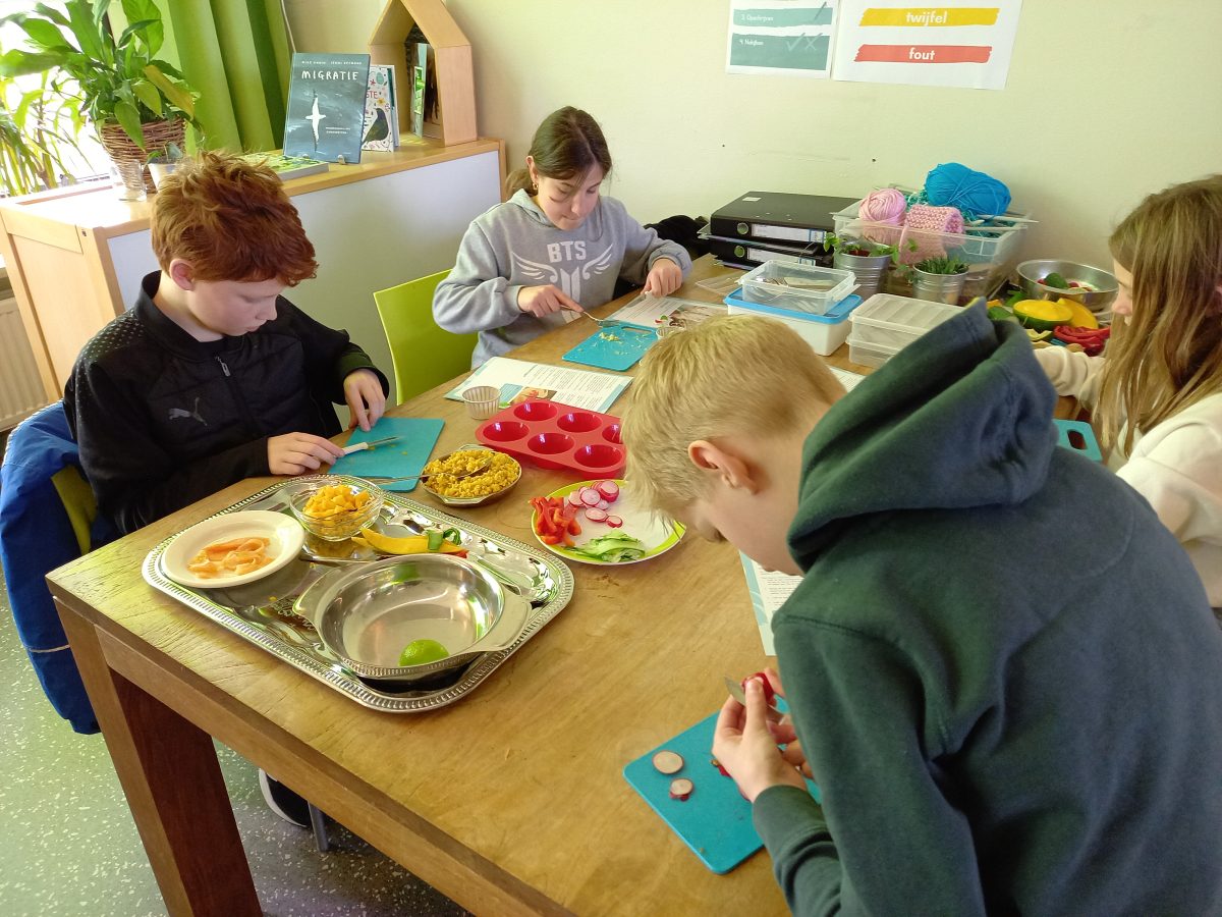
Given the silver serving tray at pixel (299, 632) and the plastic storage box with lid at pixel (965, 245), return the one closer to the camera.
Closer: the silver serving tray

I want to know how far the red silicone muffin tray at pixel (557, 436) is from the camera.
I'd say 159.6 cm.

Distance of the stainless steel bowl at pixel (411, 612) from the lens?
It's roughly 125.9 cm from the lens.

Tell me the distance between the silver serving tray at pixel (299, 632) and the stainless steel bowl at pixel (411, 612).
My estimate is 12.2 cm.

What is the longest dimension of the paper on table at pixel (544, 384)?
It measures roughly 28.1 cm.

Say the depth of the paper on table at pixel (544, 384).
Roughly 179.0 cm.

